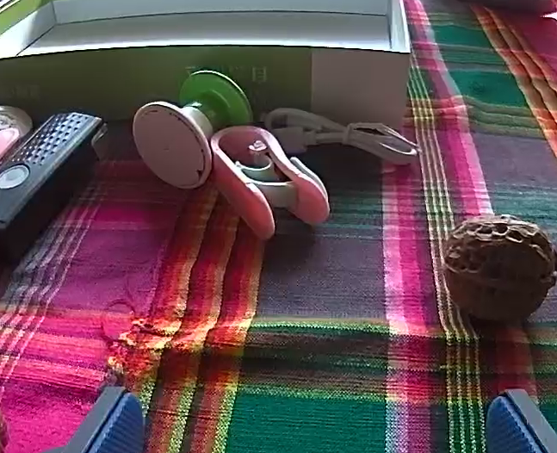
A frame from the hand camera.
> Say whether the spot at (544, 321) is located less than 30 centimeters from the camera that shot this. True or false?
true
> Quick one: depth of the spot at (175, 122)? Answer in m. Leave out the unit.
0.170
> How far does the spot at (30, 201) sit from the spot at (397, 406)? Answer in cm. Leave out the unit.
12.6
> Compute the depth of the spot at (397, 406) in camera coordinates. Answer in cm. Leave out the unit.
11.9
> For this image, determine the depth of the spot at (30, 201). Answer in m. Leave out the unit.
0.159
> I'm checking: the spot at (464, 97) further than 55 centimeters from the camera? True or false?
false
